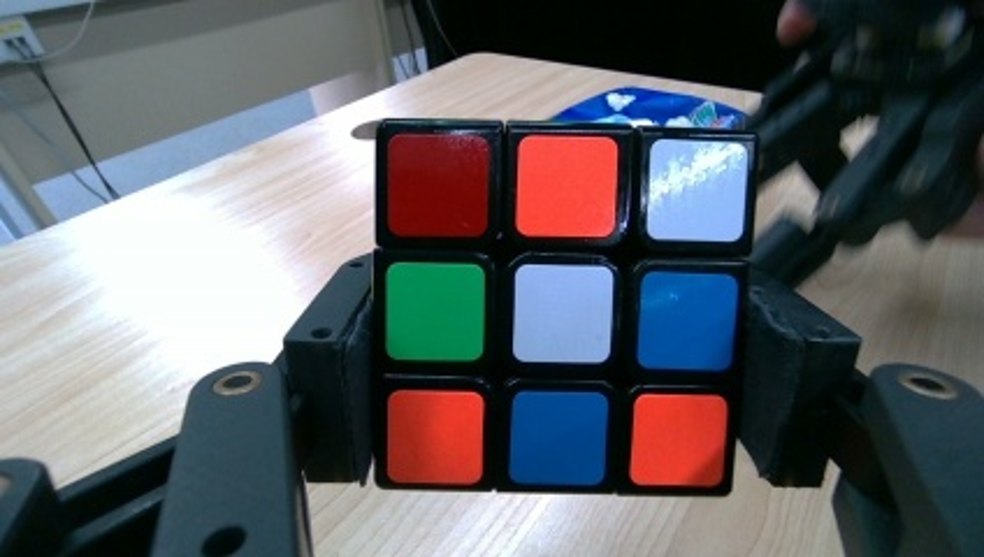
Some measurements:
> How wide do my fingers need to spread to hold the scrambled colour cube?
~2.3 in.
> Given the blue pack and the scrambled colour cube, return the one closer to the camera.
The scrambled colour cube.
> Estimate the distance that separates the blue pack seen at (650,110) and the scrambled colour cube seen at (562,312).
~12.1 in.
